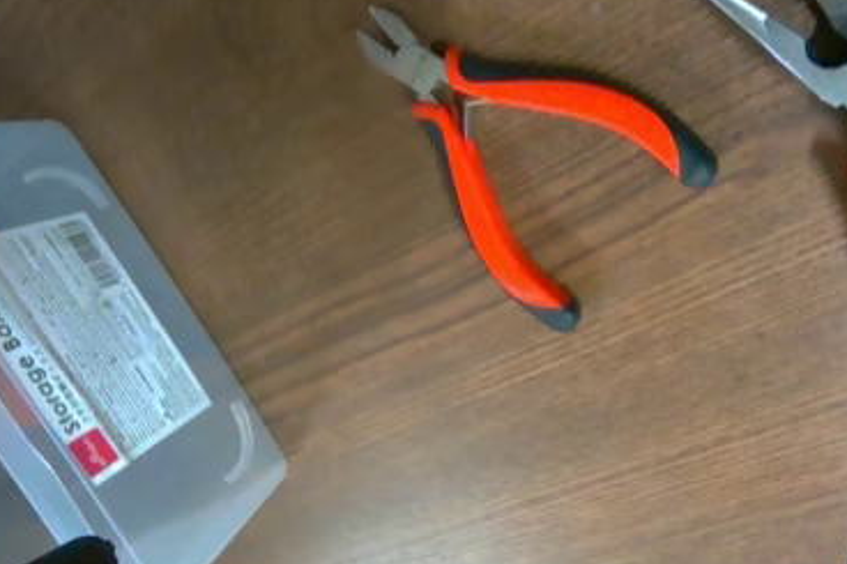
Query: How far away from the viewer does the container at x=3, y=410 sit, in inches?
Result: 8.1 inches
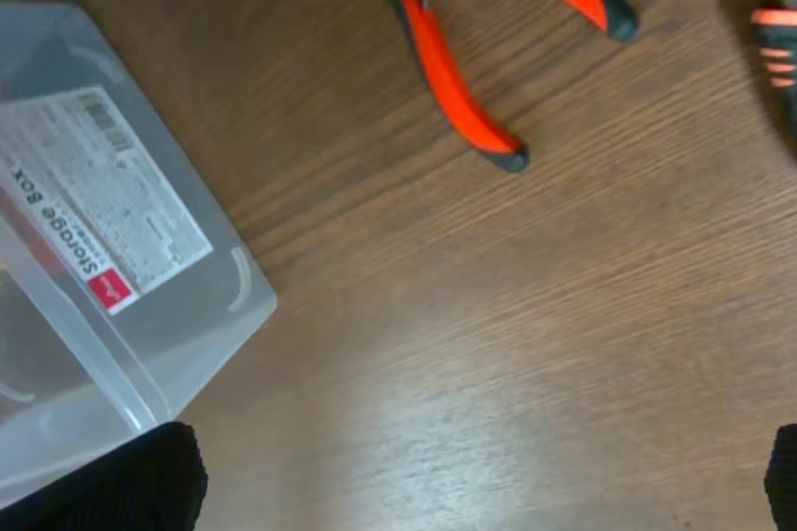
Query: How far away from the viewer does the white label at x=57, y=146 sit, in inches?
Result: 8.5 inches
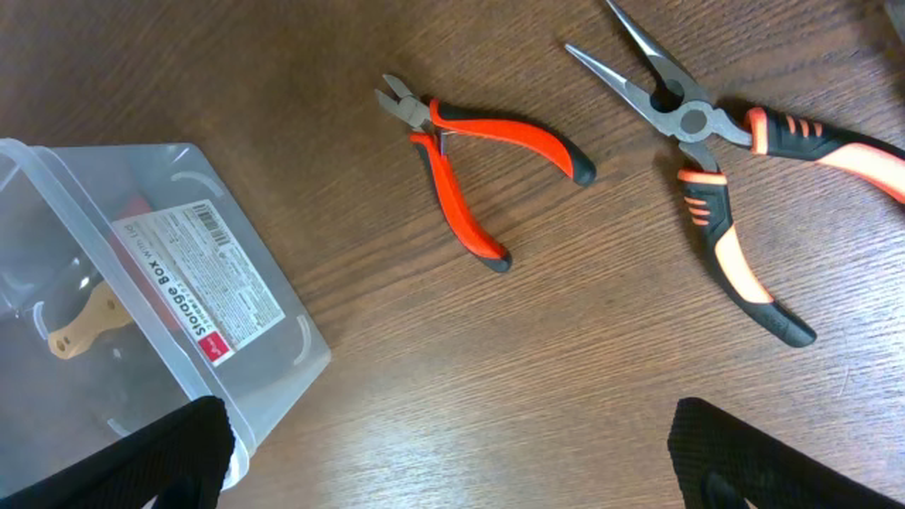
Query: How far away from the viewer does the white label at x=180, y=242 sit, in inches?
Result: 9.3 inches
